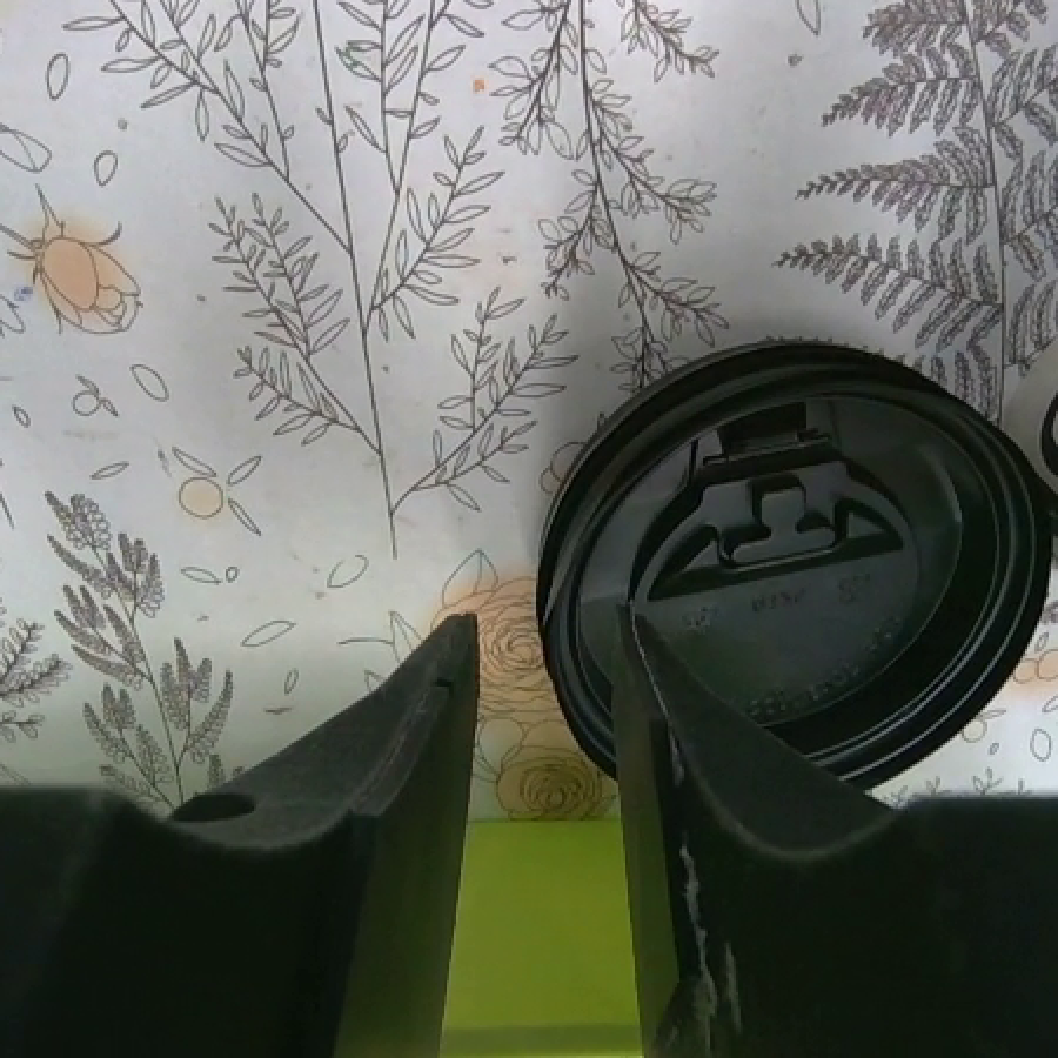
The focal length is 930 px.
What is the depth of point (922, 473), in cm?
16.8
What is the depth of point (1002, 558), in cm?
17.2
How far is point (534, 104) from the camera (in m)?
0.16
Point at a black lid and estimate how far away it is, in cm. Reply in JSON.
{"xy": [828, 534], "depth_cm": 17.0}
